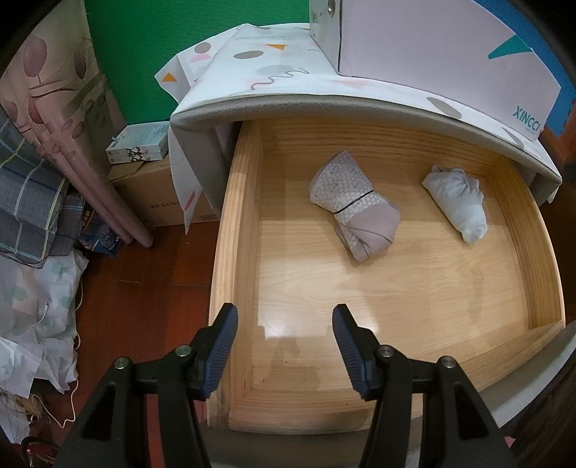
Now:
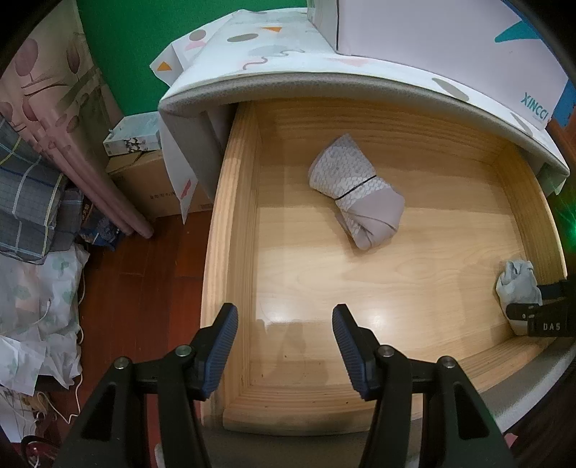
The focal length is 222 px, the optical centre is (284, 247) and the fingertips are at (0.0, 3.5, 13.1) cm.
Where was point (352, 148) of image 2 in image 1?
[351, 165]
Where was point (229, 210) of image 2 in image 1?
[236, 222]
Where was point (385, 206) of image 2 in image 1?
[381, 220]
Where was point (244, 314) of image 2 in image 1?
[247, 321]
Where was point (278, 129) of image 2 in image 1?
[279, 144]
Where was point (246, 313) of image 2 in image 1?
[249, 319]
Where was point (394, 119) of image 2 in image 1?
[391, 136]
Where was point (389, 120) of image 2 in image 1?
[386, 137]
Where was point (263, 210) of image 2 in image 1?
[265, 221]
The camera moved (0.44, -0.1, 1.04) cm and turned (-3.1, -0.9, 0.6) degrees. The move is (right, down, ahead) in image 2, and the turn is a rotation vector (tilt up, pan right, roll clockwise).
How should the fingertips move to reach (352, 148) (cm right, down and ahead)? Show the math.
In image 1: (351, 165)
Lens distortion: too large to triangulate
Depth by eye ≈ 18.5 cm
Right of the camera ≈ 6.3 cm
Down from the camera ≈ -9.2 cm
From the fingertips = (right, down, depth) - fingertips = (6.3, -9.2, 18.5) - (0.0, 3.5, 13.1) = (6.3, -12.7, 5.4) cm
Would closing now pinch that exact spot? no
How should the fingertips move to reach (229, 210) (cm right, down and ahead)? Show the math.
In image 1: (236, 222)
Lens distortion: small
Without the rotation = (236, 222) rotated by (3.1, 0.9, -0.6) degrees = (239, 210)
Disparity in x = 239 - 229 = 10 px
Pixels from centre = 239 - 284 = -45 px
Depth = (focal length × move right - pixels from centre × move ahead) / disparity = (222 × 0.44 - (-45) × 1.04) / 10 = (97.68 - (-46.8)) / 10 = 144.48 / 10 = 14.4 cm
Right of the camera ≈ -3.7 cm
Down from the camera ≈ -2.5 cm
From the fingertips = (right, down, depth) - fingertips = (-3.7, -2.5, 14.4) - (0.0, 3.5, 13.1) = (-3.7, -6.0, 1.3) cm
Would closing now pinch that exact spot? no
